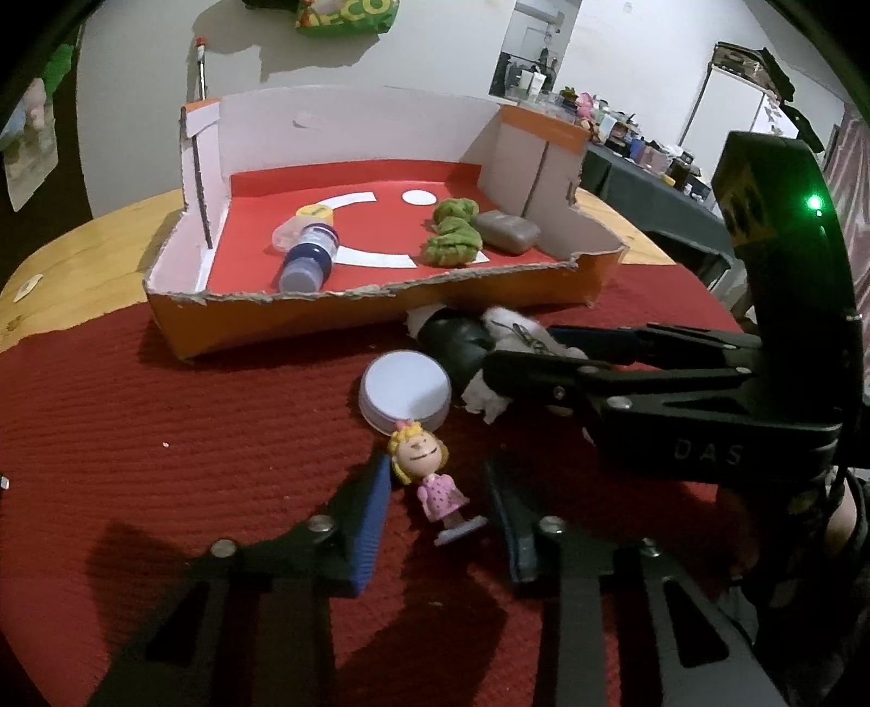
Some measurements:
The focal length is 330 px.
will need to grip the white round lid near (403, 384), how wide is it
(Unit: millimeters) About 38mm
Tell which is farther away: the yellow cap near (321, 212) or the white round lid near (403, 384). The yellow cap
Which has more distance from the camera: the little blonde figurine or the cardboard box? The cardboard box
